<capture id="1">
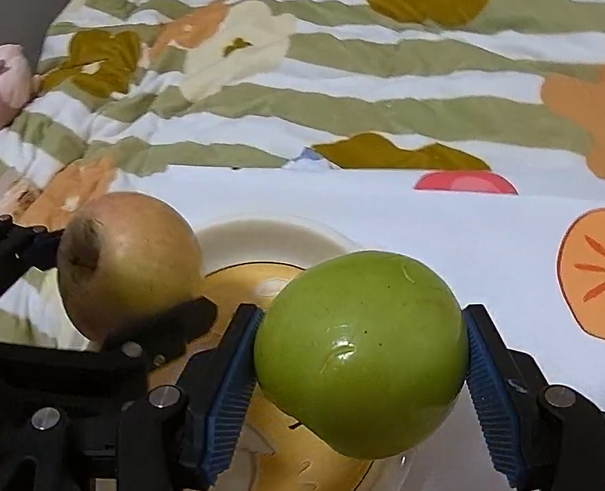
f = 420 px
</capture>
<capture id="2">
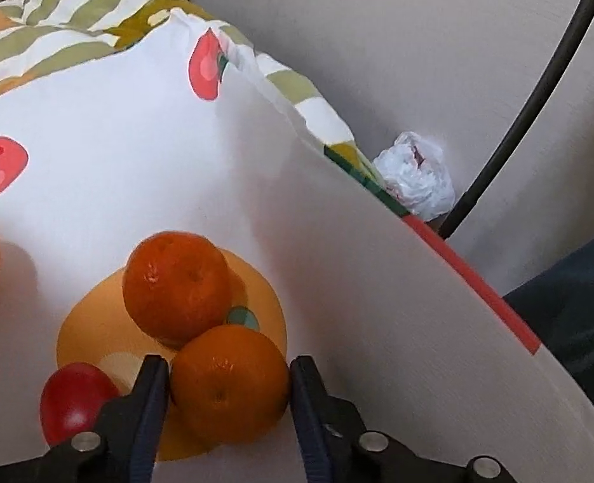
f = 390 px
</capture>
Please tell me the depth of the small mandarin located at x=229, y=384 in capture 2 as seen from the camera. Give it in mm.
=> About 100 millimeters.
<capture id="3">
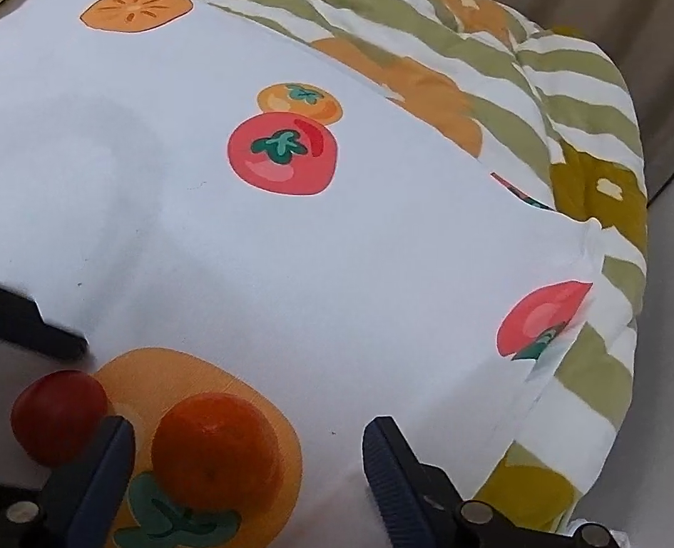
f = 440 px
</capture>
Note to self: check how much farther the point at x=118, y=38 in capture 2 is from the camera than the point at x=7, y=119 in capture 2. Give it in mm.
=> Looks like 394 millimeters.
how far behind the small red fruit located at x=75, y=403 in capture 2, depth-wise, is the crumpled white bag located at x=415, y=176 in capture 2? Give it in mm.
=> I'd say 518 millimeters.
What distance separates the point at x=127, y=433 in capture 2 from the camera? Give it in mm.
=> Somewhere near 73 millimeters.
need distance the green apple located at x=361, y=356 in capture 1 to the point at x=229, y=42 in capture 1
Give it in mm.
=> I get 806 millimeters.
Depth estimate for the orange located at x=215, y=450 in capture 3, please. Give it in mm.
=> Roughly 111 millimeters from the viewpoint.
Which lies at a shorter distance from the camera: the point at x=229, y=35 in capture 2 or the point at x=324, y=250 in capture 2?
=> The point at x=324, y=250 in capture 2, by the look of it.
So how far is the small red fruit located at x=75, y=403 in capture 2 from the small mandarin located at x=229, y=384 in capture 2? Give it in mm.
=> Looks like 47 millimeters.
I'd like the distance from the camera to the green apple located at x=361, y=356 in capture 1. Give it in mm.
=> The camera is 87 millimeters from the green apple located at x=361, y=356 in capture 1.
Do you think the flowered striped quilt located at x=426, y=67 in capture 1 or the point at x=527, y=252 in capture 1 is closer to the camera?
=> The point at x=527, y=252 in capture 1, I think.
